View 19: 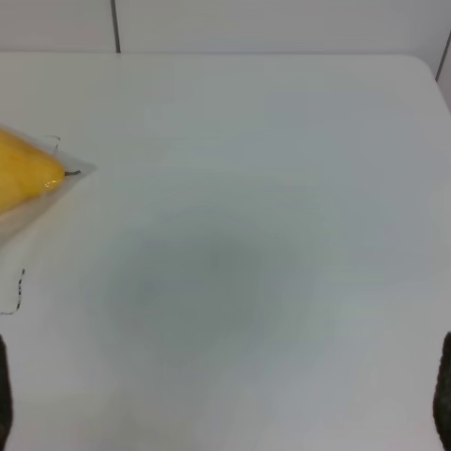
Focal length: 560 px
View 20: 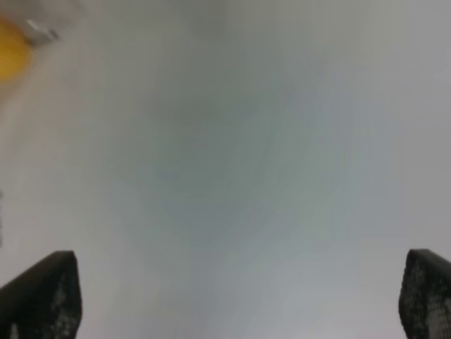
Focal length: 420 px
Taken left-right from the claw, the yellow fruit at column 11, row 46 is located thirteen centimetres to the left.
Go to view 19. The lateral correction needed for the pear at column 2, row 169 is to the left.
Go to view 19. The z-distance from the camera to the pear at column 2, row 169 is forty-nine centimetres.
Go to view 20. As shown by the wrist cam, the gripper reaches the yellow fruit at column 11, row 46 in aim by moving up.
